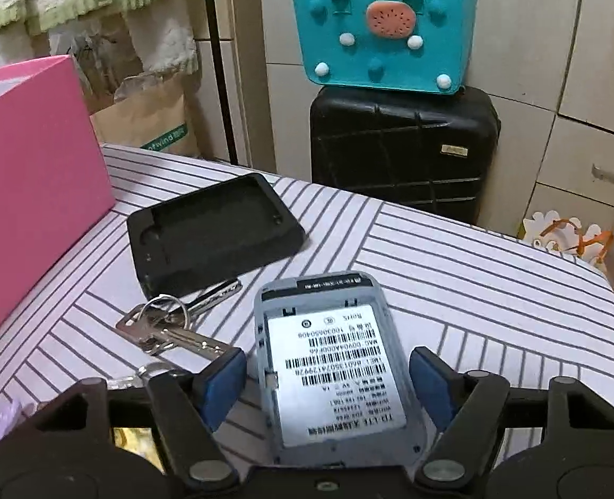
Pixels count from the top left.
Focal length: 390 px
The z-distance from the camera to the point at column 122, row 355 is 17.0 centimetres.
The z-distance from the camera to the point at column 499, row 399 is 7.6 centimetres.
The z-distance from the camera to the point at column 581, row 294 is 18.4 centimetres.
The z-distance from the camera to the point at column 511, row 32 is 64.8 centimetres.
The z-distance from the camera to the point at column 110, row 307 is 19.1 centimetres.
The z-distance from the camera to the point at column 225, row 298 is 19.2 centimetres.
